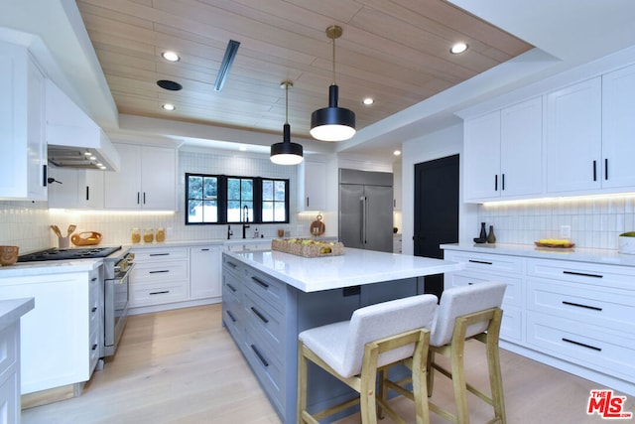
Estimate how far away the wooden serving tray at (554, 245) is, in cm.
262.5
